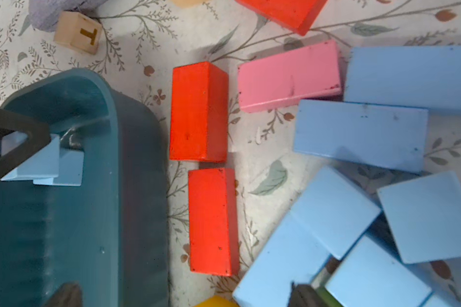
**Question:** A card covers exactly one half of the image, left or right. Which half must it be if the slim blue bar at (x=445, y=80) is showing?
**Answer:** Left

**Question:** Which way should the slim blue bar slide to get closer to the centre of the photo, right or left?
**Answer:** Left

